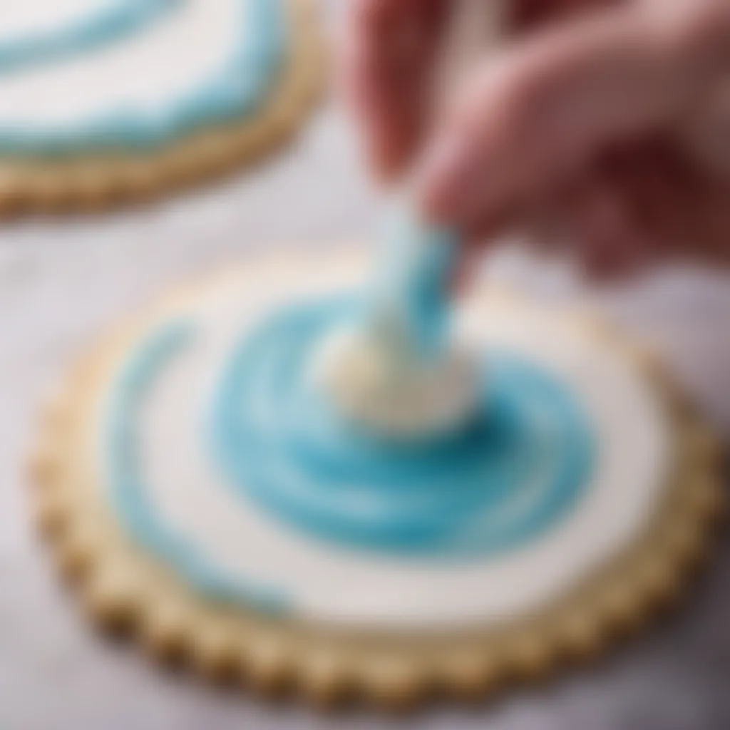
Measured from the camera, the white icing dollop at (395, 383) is 27 centimetres away.
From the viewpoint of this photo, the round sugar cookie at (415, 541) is 26 centimetres away.
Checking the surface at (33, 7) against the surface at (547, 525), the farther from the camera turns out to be the surface at (33, 7).
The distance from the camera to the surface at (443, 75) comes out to 26 centimetres.
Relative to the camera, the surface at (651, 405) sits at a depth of 28 centimetres.
